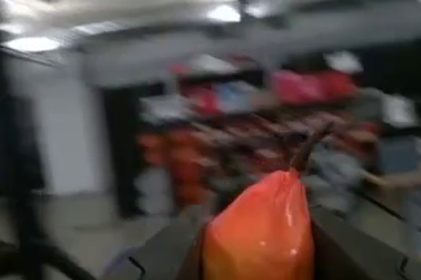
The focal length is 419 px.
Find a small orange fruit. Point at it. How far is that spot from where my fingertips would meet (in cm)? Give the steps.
Where the fingertips would meet: at (250, 220), depth ≈ 10.9 cm
Small orange fruit: at (259, 254), depth ≈ 9.0 cm
Forward = object depth − fingertip depth = 9.0 − 10.9 = -1.9 cm
Right of the fingertips ≈ 0.0 cm
Down from the fingertips ≈ 0.4 cm
Straight-line distance = √(forward² + right² + down²) = √((-1.9)² + 0.0² + 0.4²) = 1.9 cm
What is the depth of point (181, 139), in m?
2.791
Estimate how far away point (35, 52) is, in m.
5.288
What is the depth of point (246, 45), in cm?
496.0
